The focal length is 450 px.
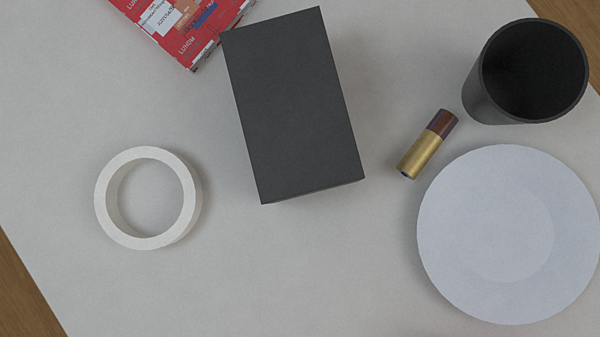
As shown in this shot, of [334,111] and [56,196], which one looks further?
[56,196]

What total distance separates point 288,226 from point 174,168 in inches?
4.79

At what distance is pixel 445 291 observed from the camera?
0.41 m

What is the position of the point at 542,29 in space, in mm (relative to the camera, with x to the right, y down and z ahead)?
(193, -111, 358)

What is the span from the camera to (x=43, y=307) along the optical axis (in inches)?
50.92

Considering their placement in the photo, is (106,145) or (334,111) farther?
(106,145)

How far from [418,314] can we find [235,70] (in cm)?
28.0

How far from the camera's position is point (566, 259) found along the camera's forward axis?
0.41 meters

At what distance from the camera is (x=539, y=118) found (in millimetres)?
357

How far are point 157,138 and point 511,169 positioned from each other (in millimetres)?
342

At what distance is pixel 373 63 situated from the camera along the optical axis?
1.456ft

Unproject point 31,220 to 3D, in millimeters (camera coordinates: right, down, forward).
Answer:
(-271, 53, 455)

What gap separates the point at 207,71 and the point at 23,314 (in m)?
1.21

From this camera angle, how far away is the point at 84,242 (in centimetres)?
45.0

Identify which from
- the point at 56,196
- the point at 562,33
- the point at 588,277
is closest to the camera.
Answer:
the point at 562,33

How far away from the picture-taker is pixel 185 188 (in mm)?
423

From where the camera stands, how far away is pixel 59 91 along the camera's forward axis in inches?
18.17
